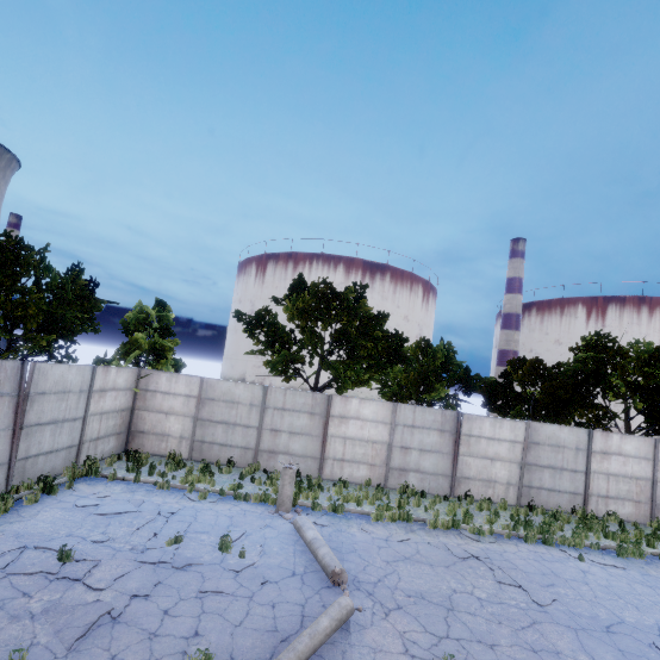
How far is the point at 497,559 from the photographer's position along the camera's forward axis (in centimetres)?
1061

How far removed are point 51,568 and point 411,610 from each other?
23.3 feet

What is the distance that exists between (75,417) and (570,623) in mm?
15093

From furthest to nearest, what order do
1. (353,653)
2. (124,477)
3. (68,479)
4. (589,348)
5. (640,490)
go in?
(589,348)
(640,490)
(124,477)
(68,479)
(353,653)

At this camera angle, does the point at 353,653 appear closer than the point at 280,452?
Yes

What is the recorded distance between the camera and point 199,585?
24.2ft

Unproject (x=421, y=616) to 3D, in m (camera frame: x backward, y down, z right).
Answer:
(-7.36, 5.71, 1.81)

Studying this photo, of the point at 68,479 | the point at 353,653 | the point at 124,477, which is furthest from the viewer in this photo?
the point at 124,477

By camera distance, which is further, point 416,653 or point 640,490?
point 640,490

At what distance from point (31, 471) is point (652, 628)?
16.4 m

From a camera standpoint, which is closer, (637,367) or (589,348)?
(637,367)

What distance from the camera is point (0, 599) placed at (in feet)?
20.2

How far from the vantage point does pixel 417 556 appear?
33.0 ft

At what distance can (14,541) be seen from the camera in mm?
7939

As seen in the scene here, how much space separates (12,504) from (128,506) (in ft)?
9.01

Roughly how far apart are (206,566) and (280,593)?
5.98 feet

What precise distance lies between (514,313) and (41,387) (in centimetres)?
8111

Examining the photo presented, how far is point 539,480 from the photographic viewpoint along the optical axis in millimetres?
16548

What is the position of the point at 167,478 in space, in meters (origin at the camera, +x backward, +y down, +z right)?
(-13.74, 5.51, -6.00)

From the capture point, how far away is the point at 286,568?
27.8ft

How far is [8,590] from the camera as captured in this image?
6.43m

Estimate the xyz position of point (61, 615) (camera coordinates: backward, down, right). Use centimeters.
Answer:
(-592, 464, -435)

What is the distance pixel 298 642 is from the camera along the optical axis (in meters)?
5.72
